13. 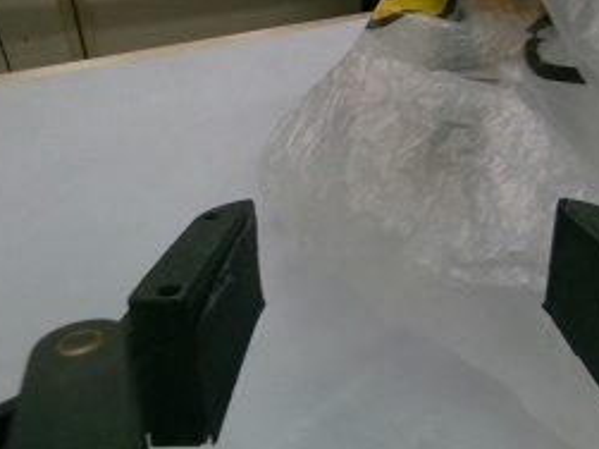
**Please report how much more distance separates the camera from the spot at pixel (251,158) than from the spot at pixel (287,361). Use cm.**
The depth of the spot at pixel (251,158) exceeds that of the spot at pixel (287,361) by 11.6 centimeters.

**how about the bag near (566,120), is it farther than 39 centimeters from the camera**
no

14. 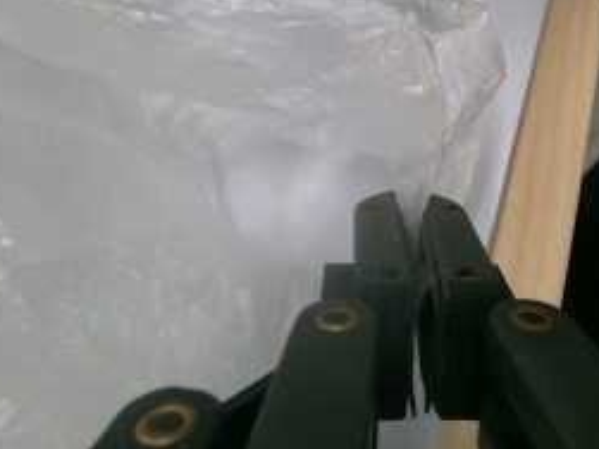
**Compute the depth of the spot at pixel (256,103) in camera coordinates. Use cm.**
The spot at pixel (256,103) has a depth from the camera of 17.4 centimeters.

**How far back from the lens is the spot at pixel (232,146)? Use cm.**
The camera is separated from the spot at pixel (232,146) by 17.5 centimeters.

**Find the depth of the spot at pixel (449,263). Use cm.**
The spot at pixel (449,263) appears at a camera distance of 8.1 centimeters.

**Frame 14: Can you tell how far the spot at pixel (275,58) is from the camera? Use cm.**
As far as I can tell, the spot at pixel (275,58) is 17.3 centimeters from the camera.

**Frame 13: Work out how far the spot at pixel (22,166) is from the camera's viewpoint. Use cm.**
The estimated depth of the spot at pixel (22,166) from the camera is 31.3 centimeters.

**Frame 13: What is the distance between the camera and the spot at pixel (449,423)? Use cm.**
From the lens, the spot at pixel (449,423) is about 18.3 centimeters away.

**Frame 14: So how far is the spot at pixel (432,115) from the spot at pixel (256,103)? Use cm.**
distance from the spot at pixel (432,115) to the spot at pixel (256,103) is roughly 6.2 centimeters

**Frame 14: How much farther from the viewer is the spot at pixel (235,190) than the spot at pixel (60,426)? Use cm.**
Measured from the camera, the spot at pixel (235,190) sits behind the spot at pixel (60,426) by 3.3 centimeters.

